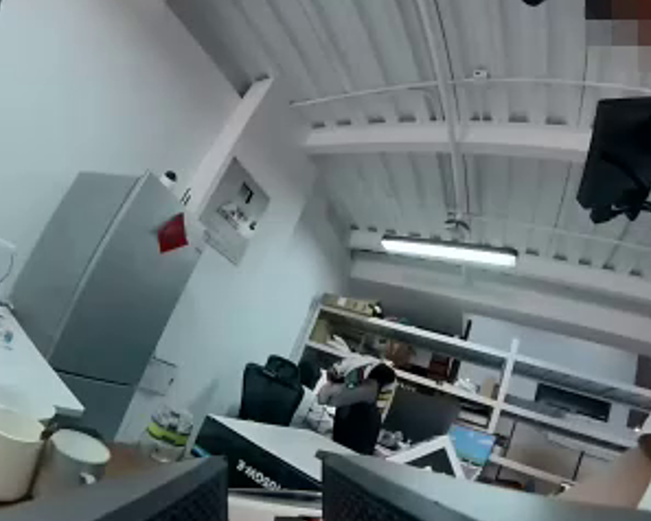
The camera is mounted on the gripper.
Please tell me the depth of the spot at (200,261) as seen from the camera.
about 203 centimeters
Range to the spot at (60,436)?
about 29 centimeters
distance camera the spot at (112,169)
about 159 centimeters
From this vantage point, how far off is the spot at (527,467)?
about 267 centimeters
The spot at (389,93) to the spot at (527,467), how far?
about 352 centimeters
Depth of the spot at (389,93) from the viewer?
about 237 centimeters
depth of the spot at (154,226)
about 126 centimeters
